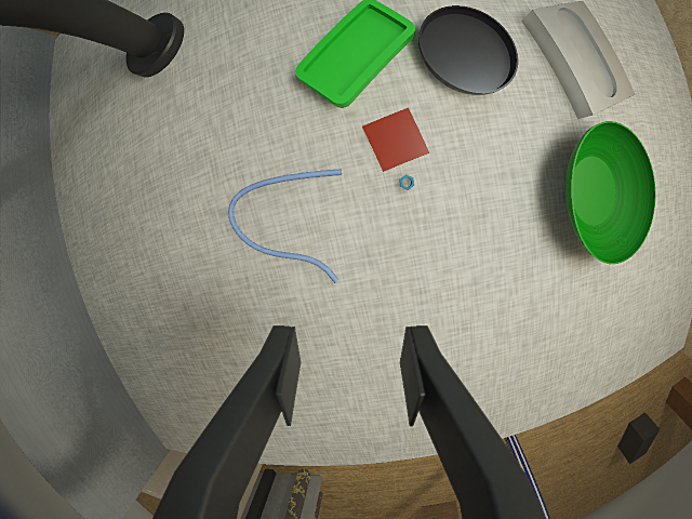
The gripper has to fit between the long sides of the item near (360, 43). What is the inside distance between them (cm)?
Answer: 4.7
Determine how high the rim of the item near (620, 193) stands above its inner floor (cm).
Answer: 4.4
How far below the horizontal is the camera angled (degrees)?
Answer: 74
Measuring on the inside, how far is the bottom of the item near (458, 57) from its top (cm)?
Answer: 1.2
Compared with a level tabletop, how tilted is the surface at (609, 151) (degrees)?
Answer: 42
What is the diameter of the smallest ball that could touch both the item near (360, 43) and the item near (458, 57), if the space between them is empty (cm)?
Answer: 0.5
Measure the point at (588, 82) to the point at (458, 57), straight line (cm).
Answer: 14.7
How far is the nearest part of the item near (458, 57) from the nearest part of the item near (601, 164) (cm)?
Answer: 8.6
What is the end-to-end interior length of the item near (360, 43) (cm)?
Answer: 10.0
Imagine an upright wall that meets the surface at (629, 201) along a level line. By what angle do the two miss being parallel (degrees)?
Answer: 45
